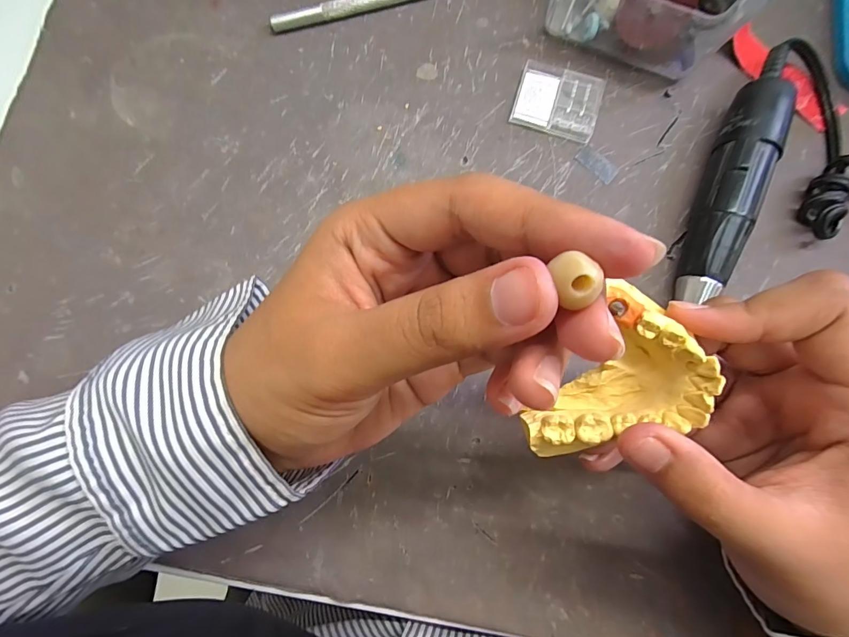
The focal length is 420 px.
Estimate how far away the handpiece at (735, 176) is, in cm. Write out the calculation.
Opposite edges: (775, 77), (689, 302)
Real size ≈ 12.0 cm
Apparent size = sqrt((775 - 689)^2 + (302 - 77)^2) = 241 px
Depth = focal length * real size / apparent size = 420 * 12.0 / 241 = 20.9 cm
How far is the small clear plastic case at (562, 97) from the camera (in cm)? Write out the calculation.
Opposite edges: (516, 91), (598, 114)
Real size ≈ 4.6 cm
Apparent size = sqrt((598 - 516)^2 + (114 - 91)^2) = 85 px
Depth = focal length * real size / apparent size = 420 * 4.6 / 85 = 22.7 cm
